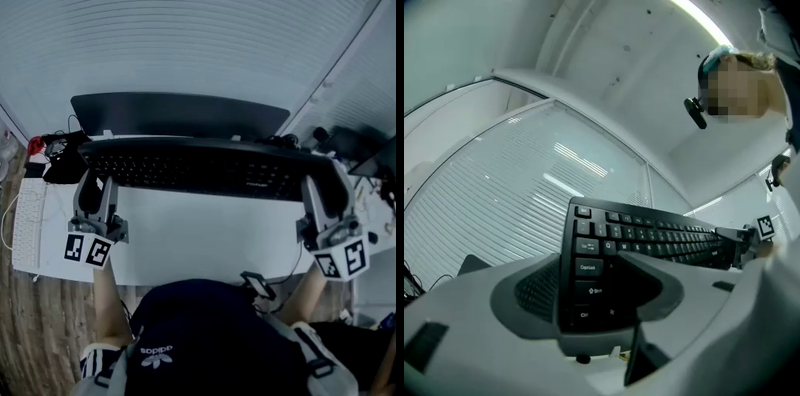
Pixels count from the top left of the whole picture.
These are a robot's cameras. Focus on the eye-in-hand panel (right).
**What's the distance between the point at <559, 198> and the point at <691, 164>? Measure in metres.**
I'd say 2.51 metres.

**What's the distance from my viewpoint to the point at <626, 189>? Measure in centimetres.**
Approximately 87 centimetres.

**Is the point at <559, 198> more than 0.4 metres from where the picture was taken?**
yes

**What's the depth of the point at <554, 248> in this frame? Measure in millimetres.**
391 millimetres or so.

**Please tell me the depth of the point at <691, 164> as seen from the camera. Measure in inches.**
About 77 inches.

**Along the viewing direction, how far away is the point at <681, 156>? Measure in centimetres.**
I'd say 218 centimetres.

